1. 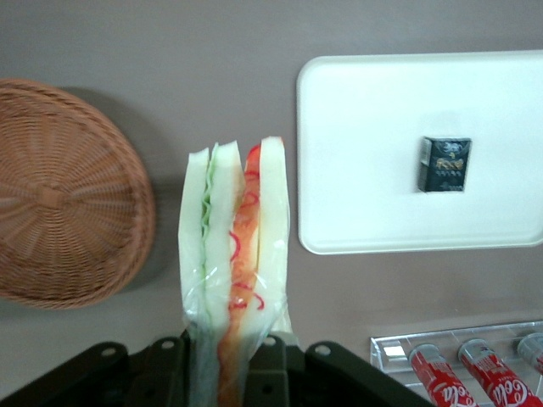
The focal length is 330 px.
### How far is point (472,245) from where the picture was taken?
49.3 centimeters

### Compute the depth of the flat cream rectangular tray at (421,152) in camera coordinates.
44.7 centimeters

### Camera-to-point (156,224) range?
46.9 centimeters

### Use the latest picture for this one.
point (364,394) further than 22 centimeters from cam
Nope

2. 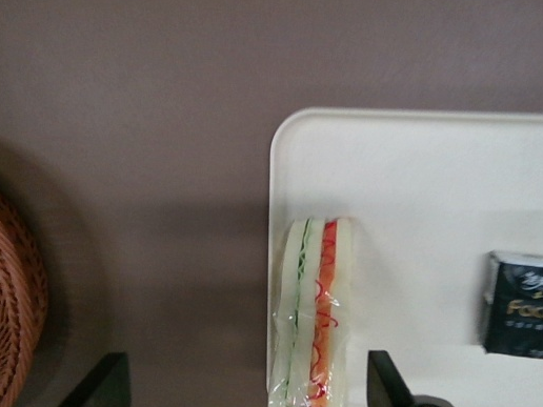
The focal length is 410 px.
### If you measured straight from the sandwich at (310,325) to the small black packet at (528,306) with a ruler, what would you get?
15.2 centimeters

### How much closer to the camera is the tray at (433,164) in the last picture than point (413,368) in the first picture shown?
23.3 centimeters

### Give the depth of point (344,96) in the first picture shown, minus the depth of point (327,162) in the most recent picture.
10.9 centimeters

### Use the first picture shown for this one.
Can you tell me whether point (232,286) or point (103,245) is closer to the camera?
Point (232,286)

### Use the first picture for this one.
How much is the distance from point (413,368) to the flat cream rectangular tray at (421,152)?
34.7 centimeters

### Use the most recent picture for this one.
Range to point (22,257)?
33.5 centimeters

